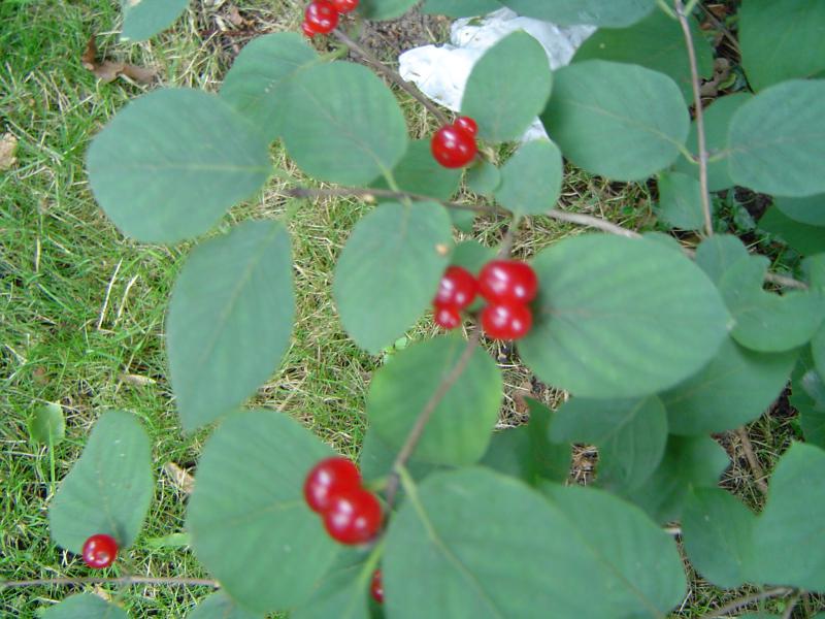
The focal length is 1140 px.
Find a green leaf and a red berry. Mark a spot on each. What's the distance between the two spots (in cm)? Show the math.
Green leaf: pixel (230, 320), depth ~ 18.5 cm
Red berry: pixel (507, 282), depth ~ 17.5 cm
Offset in the image plane ~ 4.4 cm
Depth offset = 18.5 - 17.5 = 1.0 cm
Distance = sqrt(offset in the image plane**2 + depth offset**2) = sqrt(4.4**2 + 1.0**2) = 4.5 cm
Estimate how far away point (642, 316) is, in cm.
17.4
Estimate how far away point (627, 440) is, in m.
0.21
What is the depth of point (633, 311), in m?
0.17
